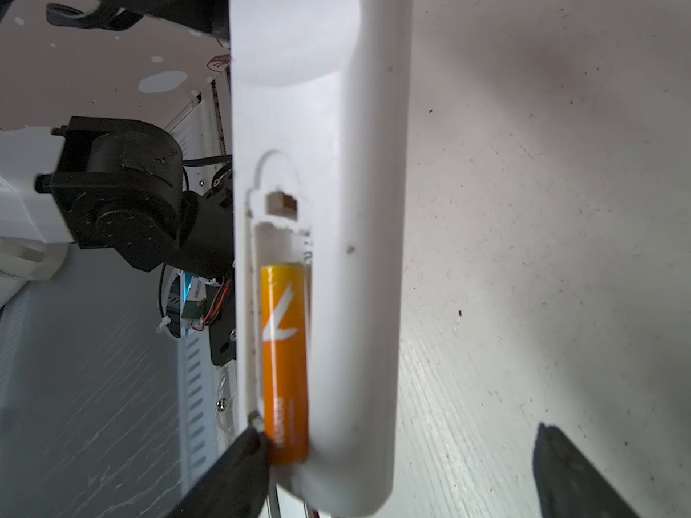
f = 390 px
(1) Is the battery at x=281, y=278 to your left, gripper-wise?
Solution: yes
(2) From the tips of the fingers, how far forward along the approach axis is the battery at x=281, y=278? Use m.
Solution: About 0.011 m along the axis.
